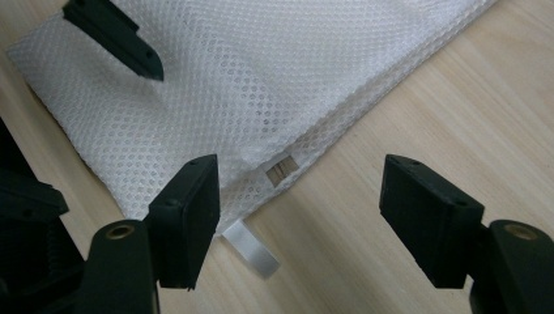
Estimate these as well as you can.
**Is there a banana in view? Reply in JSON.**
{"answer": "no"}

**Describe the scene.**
A white mesh item, which looks like a fabric bag, lies on a pale wood-grain surface. Black gripper fingers reach in from the lower part of the photo, and other dark parts show along the left side.

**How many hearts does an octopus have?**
Three hearts

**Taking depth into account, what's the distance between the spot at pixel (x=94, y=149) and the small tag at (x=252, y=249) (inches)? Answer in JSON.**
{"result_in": 3.8}

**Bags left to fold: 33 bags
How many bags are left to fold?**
33 bags

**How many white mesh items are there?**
Just one

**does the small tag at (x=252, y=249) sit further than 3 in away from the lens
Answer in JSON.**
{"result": true}

